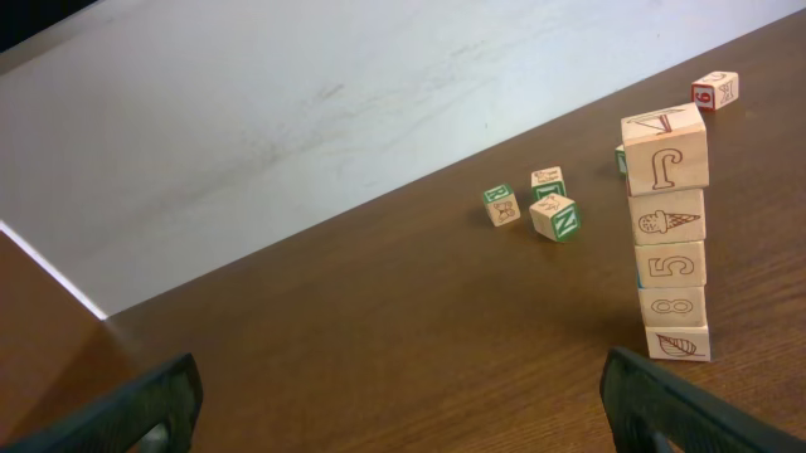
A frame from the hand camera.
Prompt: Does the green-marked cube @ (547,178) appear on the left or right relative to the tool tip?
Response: Right, no doubt.

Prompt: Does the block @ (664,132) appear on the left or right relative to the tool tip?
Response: Right, no doubt.

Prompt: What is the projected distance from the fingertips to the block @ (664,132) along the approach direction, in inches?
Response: 4.1 inches in the pointing direction.

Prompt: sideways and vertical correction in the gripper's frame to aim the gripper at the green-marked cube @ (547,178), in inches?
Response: You'd move 5.8 inches to the right and 2.6 inches down.

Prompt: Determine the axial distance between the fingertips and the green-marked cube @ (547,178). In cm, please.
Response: Approximately 33.0 centimeters.

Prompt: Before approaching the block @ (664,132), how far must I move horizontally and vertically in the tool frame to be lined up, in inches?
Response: To center the block @ (664,132) on the tool axis, the gripper moves 4.5 inches to the right and 1.3 inches up.

